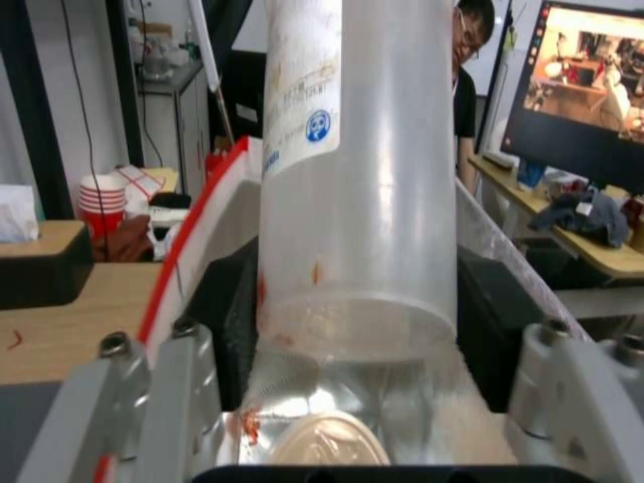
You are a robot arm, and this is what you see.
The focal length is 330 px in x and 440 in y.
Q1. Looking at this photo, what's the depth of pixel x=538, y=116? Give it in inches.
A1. Somewhere near 40.4 inches.

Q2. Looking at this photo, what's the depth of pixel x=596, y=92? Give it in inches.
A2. Somewhere near 37.1 inches.

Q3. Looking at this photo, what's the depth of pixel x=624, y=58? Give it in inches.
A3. Somewhere near 35.2 inches.

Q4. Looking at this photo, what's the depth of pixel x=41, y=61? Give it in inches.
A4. Somewhere near 28.0 inches.

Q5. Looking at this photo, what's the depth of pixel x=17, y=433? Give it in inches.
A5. Somewhere near 15.6 inches.

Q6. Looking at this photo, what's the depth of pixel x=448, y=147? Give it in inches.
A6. Somewhere near 3.7 inches.

